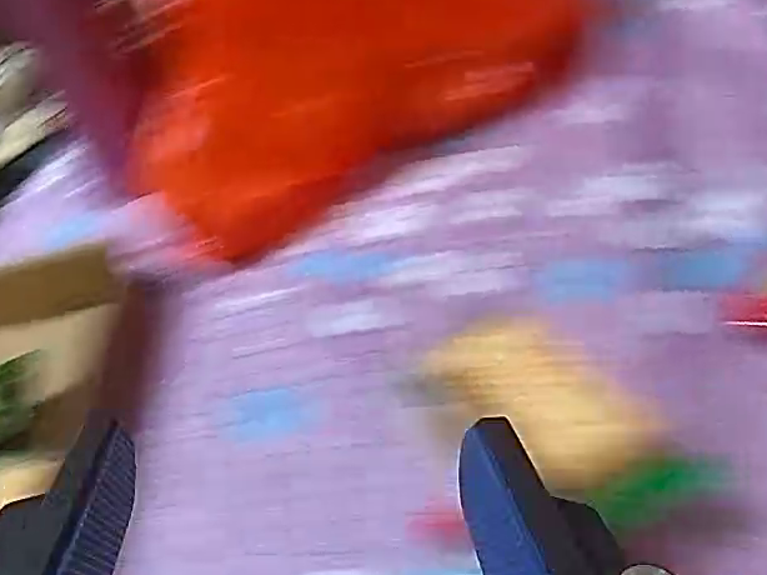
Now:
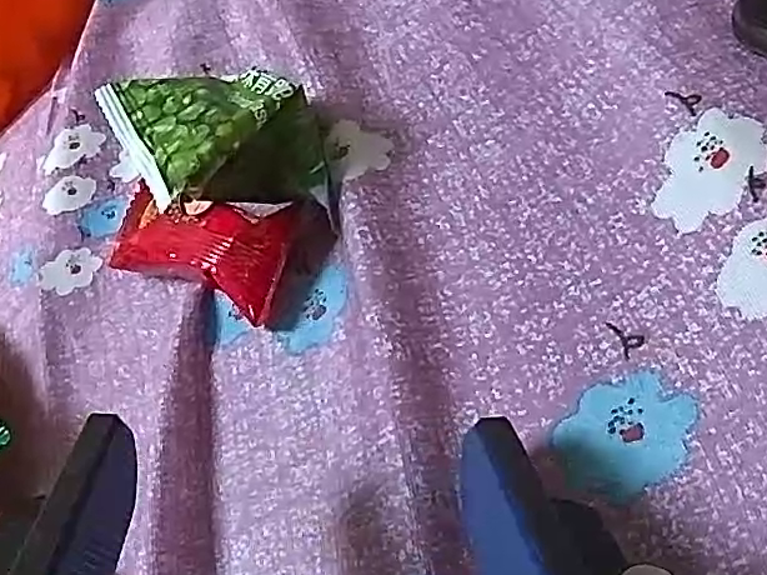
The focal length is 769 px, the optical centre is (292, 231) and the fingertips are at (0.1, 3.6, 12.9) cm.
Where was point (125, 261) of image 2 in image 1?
[761, 323]
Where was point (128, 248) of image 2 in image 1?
[765, 311]
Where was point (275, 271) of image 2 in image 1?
out of view
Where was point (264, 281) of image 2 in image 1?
out of view
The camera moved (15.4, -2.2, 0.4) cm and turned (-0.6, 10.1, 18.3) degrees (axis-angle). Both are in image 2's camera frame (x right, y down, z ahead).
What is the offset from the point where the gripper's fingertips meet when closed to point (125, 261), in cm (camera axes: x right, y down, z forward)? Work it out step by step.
Same point in image 1: (761, 323)
Lens distortion: too large to triangulate
Depth ~ 21.2 cm
Right of the camera = (x - centre x) * depth / focal length = (125 - 292) * 21.2 / 769 = -4.6 cm
Down from the camera = (y - centre y) * depth / focal length = (261 - 231) * 21.2 / 769 = 0.8 cm
From the fingertips = (right, down, depth) - fingertips = (-4.6, 0.8, 21.2) - (0.1, 3.6, 12.9) = (-4.7, -2.8, 8.3) cm
Would closing now pinch that exact spot? no
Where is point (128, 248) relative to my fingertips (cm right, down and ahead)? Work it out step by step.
Same point in image 1: (765, 311)
Lens distortion: too large to triangulate
Depth ~ 21.2 cm
Right of the camera = (x - centre x) * depth / focal length = (128 - 292) * 21.2 / 769 = -4.5 cm
Down from the camera = (y - centre y) * depth / focal length = (248 - 231) * 21.2 / 769 = 0.5 cm
From the fingertips = (right, down, depth) - fingertips = (-4.5, 0.5, 21.2) - (0.1, 3.6, 12.9) = (-4.6, -3.1, 8.3) cm
Would closing now pinch that exact spot? no
